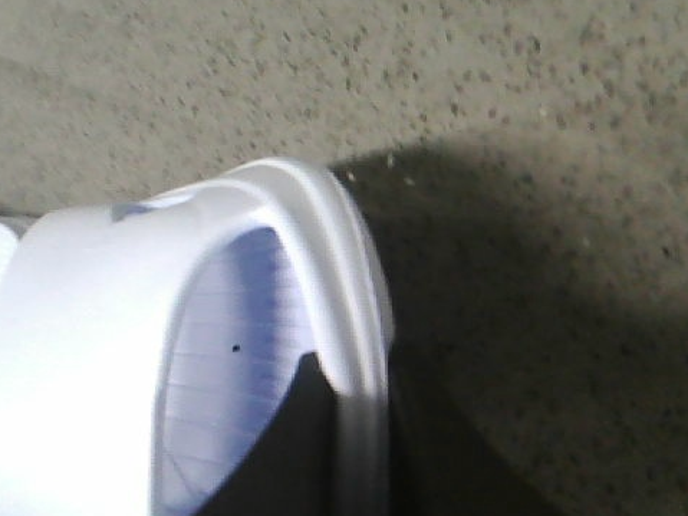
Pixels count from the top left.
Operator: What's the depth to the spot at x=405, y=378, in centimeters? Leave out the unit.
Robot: 10.2
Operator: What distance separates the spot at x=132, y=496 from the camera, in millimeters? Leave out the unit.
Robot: 122
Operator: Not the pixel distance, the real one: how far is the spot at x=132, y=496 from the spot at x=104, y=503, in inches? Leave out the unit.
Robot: 0.3
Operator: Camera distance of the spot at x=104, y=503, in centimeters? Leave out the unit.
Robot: 12.5
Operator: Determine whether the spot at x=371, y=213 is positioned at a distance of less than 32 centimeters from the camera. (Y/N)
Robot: Y.
